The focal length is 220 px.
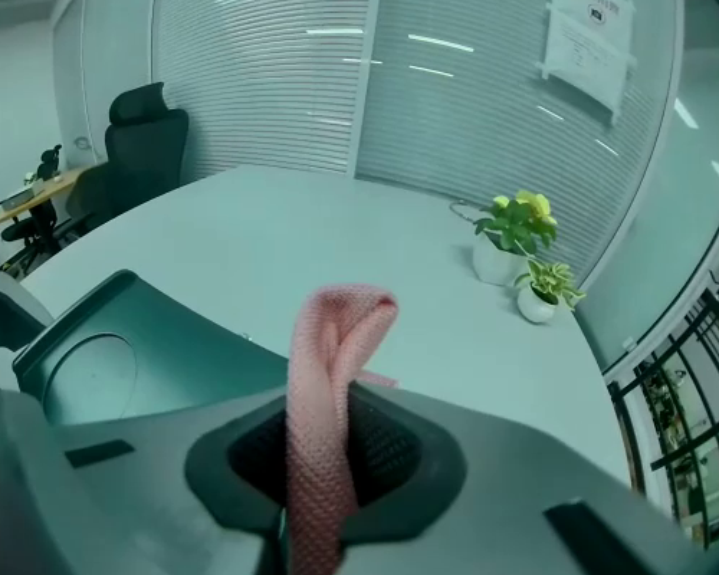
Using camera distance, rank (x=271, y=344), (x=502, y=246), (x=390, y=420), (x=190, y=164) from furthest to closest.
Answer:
(x=190, y=164)
(x=502, y=246)
(x=271, y=344)
(x=390, y=420)

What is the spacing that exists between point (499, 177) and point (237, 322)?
2.617 ft

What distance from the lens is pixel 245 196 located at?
18.00 inches

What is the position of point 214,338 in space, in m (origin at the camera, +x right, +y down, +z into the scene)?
(-0.090, 0.034, 0.118)

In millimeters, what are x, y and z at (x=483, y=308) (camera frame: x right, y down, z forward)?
(174, 31, 288)

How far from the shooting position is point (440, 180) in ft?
2.131

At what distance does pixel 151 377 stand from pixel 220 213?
1.284 feet

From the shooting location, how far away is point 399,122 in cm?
56.4

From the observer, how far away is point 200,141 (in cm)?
67.9

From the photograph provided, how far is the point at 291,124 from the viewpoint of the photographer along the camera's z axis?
609 millimetres

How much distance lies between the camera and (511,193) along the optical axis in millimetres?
611

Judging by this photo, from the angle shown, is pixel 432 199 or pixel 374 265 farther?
pixel 432 199

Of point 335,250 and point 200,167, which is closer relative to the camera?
point 335,250

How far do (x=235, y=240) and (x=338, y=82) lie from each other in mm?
611

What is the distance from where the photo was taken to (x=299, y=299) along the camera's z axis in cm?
24.5

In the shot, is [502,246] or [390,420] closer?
[390,420]

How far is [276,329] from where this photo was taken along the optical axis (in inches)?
8.23

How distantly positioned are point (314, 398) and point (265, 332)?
0.506ft

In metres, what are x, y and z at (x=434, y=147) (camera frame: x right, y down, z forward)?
(0.246, -0.432, 0.588)

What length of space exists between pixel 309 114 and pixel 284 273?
640 mm

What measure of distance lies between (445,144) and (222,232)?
0.665 m

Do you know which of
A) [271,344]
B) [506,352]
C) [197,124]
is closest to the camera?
[271,344]

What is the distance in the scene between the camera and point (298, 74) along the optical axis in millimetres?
495
